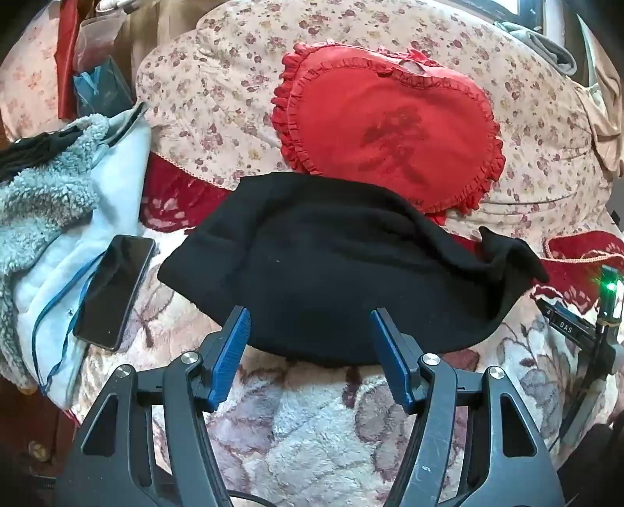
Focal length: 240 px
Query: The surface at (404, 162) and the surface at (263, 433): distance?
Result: about 15.2 in
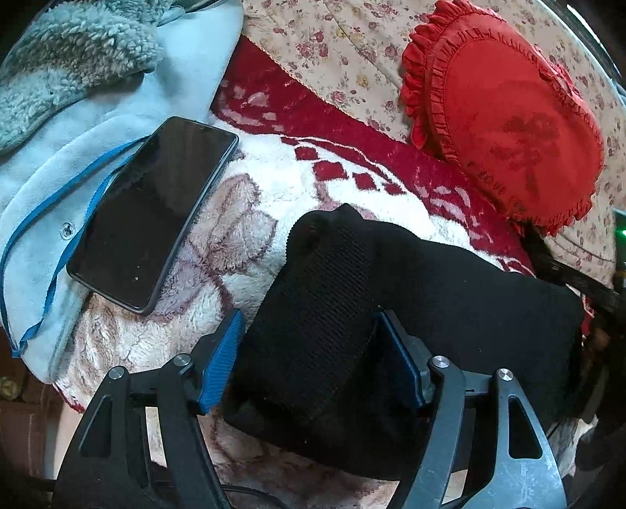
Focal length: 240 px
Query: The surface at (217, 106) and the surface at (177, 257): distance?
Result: about 7.2 in
